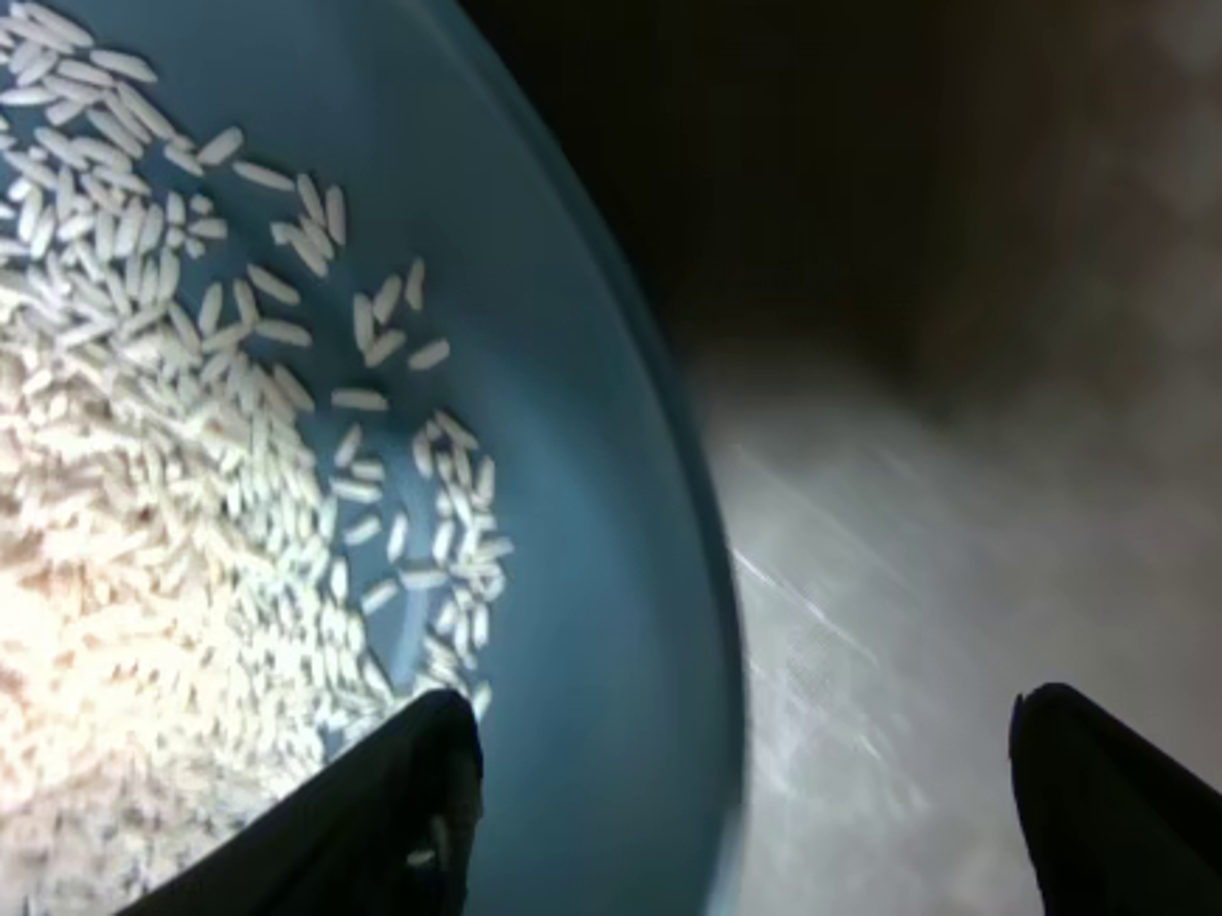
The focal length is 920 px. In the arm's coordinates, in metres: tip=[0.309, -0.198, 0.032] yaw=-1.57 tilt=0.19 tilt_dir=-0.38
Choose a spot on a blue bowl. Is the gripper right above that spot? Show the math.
Blue bowl: pixel (307, 40)
Going straight down, the gripper lands at: (722, 567)
Offset right in the image: about -0.050 m
Offset up in the image: about 0.071 m
Image right, in the arm's axes = (cos(yaw), sin(yaw)) = (cos(-1.57), sin(-1.57)) = (0.001, -1.000)
Image up, in the arm's axes = (-sin(yaw), cos(yaw)) = (1.000, 0.001)
Move = offset right * image right + offset up * image up = -0.050 * (0.001, -1.000) + 0.071 * (1.000, 0.001) = (0.071, 0.050) m
Target = tip + move = (0.309, -0.198) + (0.071, 0.050) = (0.380, -0.148) m
Length of the move = sqrt(0.071^2 + 0.050^2) = 0.087 m
Lined up (within 0.02 m)? 0.087 >= 0.02, so no
